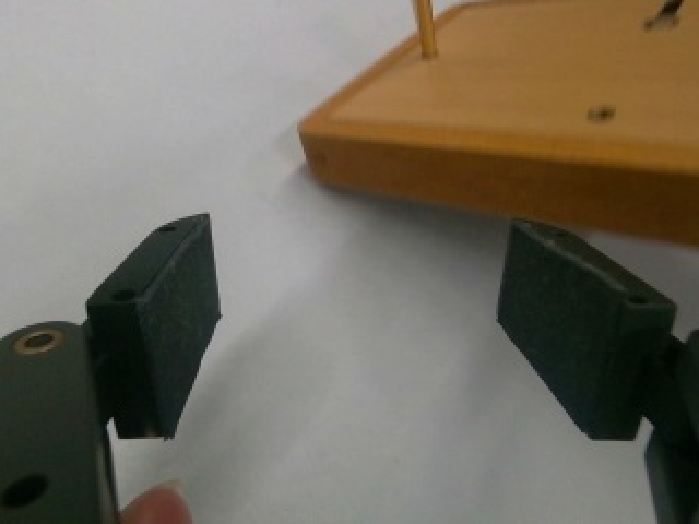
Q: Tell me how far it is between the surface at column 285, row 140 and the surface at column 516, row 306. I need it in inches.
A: I'd say 4.4 in.
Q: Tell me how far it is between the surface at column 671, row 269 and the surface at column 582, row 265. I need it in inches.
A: I'd say 5.2 in.
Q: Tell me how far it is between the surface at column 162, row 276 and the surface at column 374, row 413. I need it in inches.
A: I'd say 3.1 in.
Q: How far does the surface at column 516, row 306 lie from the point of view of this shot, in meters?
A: Approximately 0.088 m.
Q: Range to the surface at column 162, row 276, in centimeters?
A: Roughly 6.9 cm from the viewpoint.
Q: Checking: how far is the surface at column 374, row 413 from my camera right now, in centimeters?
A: Its depth is about 12.9 cm.
